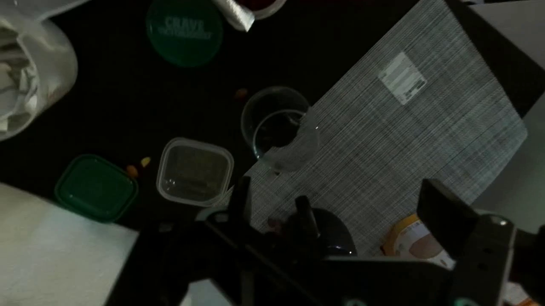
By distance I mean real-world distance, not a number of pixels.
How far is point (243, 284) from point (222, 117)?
335 millimetres

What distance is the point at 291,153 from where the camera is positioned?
17.57 inches

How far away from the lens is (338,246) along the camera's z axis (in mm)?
390

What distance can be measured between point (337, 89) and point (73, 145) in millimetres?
355

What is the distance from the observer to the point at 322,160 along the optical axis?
0.457 m

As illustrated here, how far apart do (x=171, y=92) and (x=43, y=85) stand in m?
0.143

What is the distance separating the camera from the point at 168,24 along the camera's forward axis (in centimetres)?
35.9

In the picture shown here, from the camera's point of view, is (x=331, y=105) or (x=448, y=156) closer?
(x=331, y=105)

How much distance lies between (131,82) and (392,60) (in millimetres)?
337

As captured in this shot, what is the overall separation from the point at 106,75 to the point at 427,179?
0.376 meters

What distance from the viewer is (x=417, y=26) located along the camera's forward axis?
15.88 inches

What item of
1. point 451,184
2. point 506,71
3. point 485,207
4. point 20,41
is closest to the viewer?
point 20,41

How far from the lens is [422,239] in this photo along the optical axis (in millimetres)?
472

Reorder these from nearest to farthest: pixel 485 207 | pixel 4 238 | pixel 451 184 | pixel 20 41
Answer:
pixel 20 41 → pixel 4 238 → pixel 451 184 → pixel 485 207

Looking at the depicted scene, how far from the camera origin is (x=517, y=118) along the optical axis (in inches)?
18.50

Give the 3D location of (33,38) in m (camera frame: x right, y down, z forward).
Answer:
(-0.204, -0.098, 0.265)

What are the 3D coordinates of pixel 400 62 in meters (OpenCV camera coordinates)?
(0.168, -0.123, 0.418)

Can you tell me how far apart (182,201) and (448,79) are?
40.7 cm

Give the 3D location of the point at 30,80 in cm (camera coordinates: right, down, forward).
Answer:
(-21.5, -6.5, 27.6)

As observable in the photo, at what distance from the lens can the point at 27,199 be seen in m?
0.416

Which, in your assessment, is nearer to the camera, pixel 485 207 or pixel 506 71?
pixel 506 71

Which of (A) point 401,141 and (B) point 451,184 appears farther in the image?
(B) point 451,184

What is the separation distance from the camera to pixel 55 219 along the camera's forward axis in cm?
41.8
